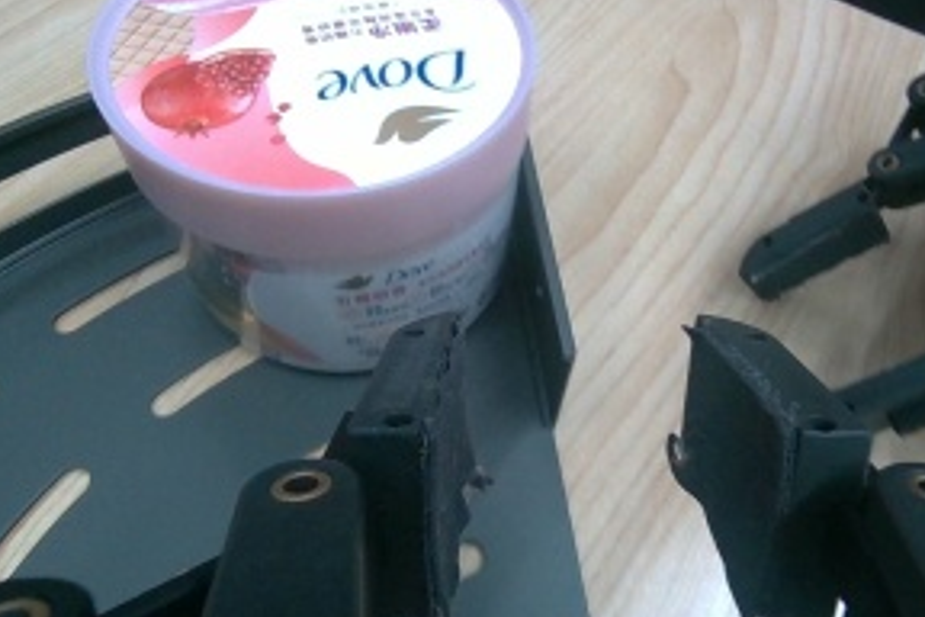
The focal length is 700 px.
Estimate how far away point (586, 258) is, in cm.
22.2
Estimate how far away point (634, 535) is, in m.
0.176
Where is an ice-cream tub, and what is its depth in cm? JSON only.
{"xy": [306, 85], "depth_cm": 14.6}
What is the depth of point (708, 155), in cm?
25.1
